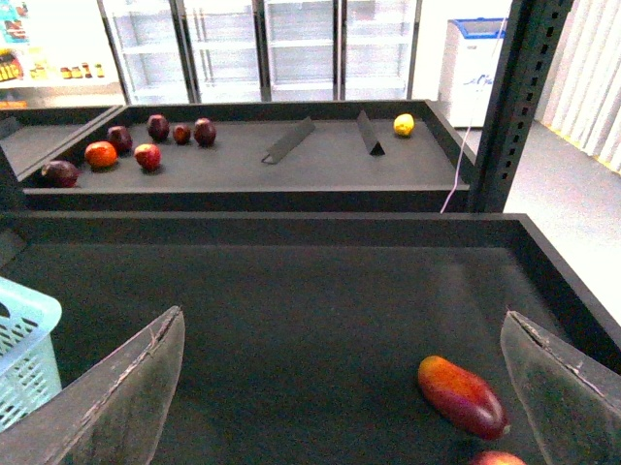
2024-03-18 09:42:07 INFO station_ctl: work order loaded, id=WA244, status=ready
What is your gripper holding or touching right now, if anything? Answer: Nothing, it's empty.
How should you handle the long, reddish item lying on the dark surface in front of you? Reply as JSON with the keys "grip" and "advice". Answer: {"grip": "gentle, across its narrower width", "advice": "Close slowly and lift it straight up, since it is rounded and could roll or bruise if it is real produce."}
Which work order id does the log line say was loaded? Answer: The log line says work order WA244 was loaded.
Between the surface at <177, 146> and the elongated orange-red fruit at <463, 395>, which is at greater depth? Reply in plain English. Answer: the surface at <177, 146>
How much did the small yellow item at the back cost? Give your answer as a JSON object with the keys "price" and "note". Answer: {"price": null, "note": "I can't tell what it cost from a photo."}
